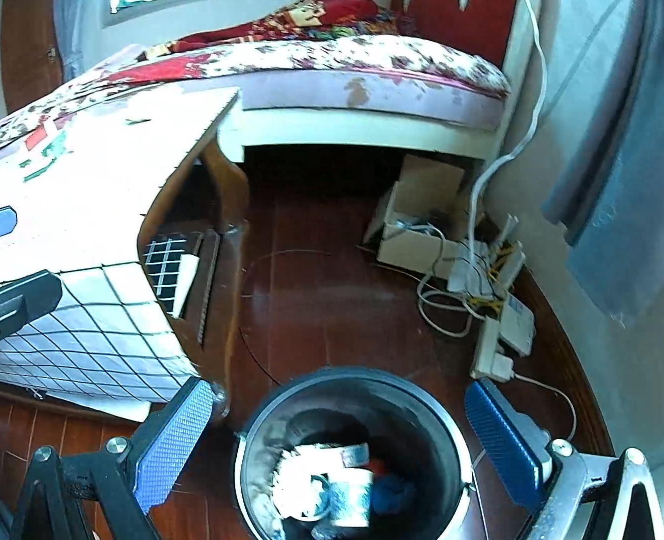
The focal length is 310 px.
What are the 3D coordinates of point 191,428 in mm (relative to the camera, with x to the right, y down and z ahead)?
(-48, 53, 86)

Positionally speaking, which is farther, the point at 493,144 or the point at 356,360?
the point at 493,144

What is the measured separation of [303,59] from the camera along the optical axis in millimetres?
575

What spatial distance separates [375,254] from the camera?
83.5 centimetres

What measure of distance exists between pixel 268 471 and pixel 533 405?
555 millimetres

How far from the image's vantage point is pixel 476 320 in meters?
0.681

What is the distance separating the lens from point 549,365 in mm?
580

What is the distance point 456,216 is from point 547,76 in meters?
0.512

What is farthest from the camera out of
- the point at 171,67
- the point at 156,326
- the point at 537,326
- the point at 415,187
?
the point at 415,187

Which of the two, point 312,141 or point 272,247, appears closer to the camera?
point 312,141

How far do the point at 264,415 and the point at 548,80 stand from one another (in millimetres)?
934

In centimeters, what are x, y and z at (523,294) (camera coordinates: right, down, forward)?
(52.7, 5.9, 72.6)

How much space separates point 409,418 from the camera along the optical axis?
333 mm

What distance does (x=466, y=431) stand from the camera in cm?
49.1

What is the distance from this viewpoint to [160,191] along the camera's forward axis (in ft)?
0.684

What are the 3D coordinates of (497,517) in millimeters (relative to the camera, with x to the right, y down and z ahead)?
(302, 440, 357)

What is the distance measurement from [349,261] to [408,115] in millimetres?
419

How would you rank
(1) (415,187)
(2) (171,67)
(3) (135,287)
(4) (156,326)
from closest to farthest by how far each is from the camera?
1. (3) (135,287)
2. (4) (156,326)
3. (2) (171,67)
4. (1) (415,187)

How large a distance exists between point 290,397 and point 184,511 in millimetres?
342

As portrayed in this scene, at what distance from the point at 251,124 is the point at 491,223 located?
0.762m

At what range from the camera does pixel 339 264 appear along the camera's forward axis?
798mm

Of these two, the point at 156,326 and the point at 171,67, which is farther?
the point at 171,67

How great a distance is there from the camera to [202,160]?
0.579 metres
